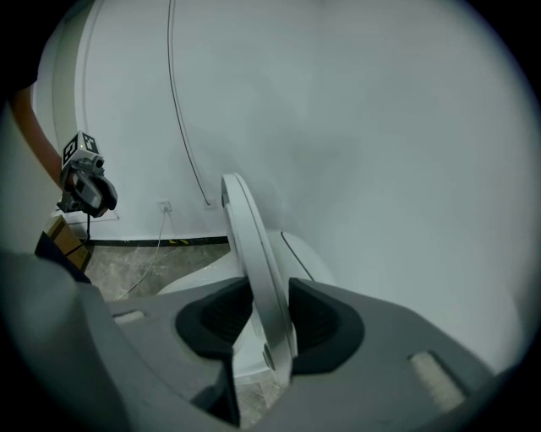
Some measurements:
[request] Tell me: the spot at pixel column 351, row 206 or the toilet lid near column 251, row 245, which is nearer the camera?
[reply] the toilet lid near column 251, row 245
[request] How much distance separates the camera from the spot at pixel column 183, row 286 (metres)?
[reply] 0.373 metres
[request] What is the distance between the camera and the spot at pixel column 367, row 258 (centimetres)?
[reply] 38.0 centimetres
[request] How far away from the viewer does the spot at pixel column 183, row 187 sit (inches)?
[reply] 29.1 inches
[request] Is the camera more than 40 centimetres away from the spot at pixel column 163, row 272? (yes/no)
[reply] yes
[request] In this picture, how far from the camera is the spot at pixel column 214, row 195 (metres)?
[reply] 0.836 metres
